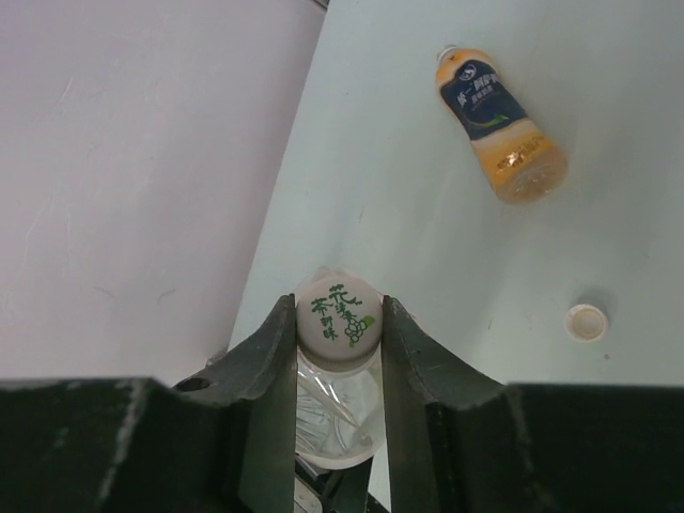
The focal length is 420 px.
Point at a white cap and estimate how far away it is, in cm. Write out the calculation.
Pixel: (585, 321)
Edge pixels: (587, 304), (587, 341)
Size in the image = 341 - 304 = 37 px
Real size: about 3.2 cm
Distance = focal length * real size / size in the image = 420 * 3.2 / 37 = 36.3 cm
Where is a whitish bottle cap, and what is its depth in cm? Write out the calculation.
Pixel: (340, 307)
Edge pixels: (339, 276), (339, 371)
Size in the image = 371 - 276 = 95 px
Real size: about 3.0 cm
Distance = focal length * real size / size in the image = 420 * 3.0 / 95 = 13.3 cm
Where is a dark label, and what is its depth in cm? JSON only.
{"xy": [476, 95], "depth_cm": 41.2}
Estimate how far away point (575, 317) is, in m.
0.360
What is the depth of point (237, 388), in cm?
7.3
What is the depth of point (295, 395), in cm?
10.3
